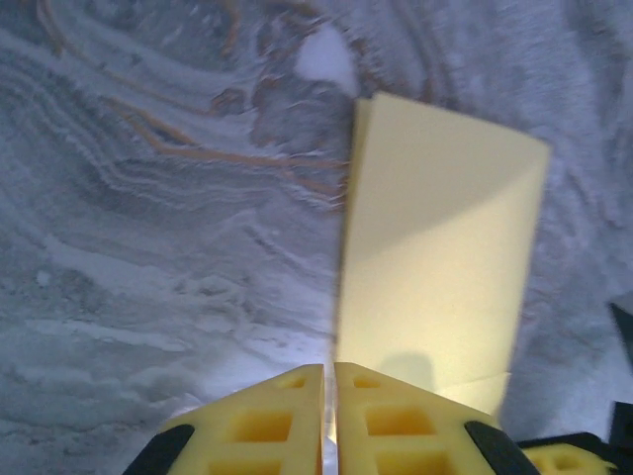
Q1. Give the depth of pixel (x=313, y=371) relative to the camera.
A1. Pixel (x=313, y=371) sits about 8.4 centimeters away.

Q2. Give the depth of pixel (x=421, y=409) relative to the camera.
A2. Pixel (x=421, y=409) sits about 6.9 centimeters away.

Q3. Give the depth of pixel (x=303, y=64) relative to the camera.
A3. Pixel (x=303, y=64) sits about 10.7 centimeters away.

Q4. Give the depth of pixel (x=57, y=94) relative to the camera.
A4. Pixel (x=57, y=94) sits about 7.7 centimeters away.

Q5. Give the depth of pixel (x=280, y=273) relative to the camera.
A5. Pixel (x=280, y=273) sits about 10.9 centimeters away.

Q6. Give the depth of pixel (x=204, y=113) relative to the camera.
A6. Pixel (x=204, y=113) sits about 9.3 centimeters away.

